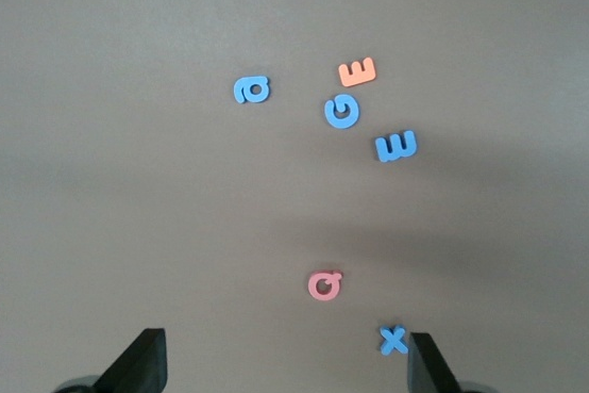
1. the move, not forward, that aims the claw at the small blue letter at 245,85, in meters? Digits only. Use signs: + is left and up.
0.055, 0.146
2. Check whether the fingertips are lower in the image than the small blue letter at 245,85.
yes
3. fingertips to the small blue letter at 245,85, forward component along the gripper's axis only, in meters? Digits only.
0.240
